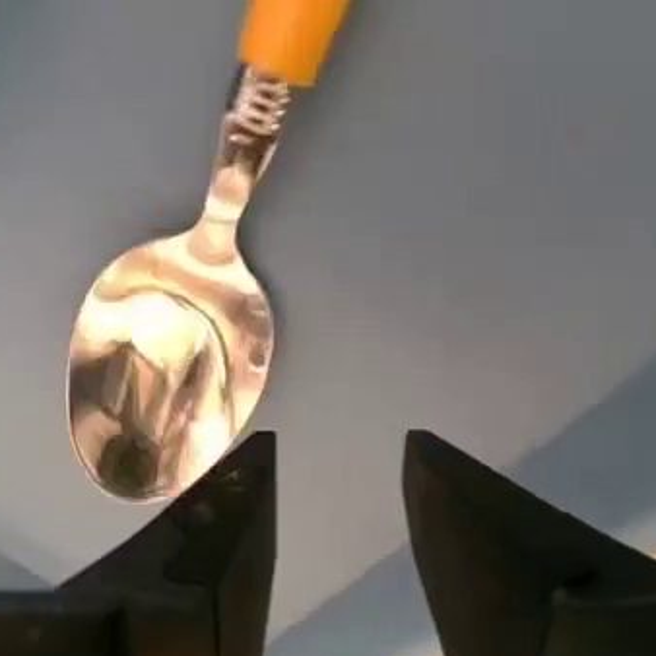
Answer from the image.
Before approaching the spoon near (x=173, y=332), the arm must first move 3.5 centimetres to the left and 1.5 centimetres up.
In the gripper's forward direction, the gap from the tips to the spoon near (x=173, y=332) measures 2.9 centimetres.
